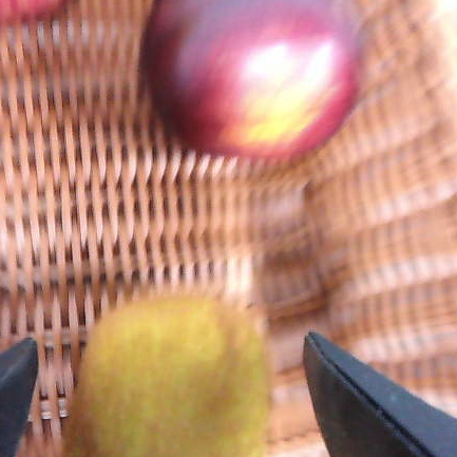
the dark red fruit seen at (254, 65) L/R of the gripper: right
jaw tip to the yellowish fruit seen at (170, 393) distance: 0.016 m
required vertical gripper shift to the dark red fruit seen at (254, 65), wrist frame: up 0.068 m
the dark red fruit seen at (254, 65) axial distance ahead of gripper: 0.032 m
